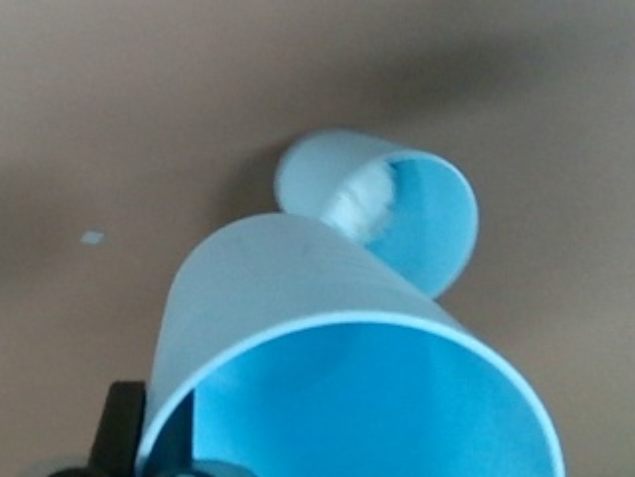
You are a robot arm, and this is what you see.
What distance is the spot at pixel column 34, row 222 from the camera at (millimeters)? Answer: Approximately 366 millimeters
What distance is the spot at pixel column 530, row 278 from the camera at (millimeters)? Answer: Approximately 500 millimeters
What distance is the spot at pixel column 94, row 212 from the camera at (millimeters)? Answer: Approximately 376 millimeters
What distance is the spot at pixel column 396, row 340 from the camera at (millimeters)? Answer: Approximately 198 millimeters
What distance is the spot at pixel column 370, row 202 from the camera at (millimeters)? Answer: Approximately 397 millimeters
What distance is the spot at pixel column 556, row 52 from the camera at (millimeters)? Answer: Approximately 446 millimeters
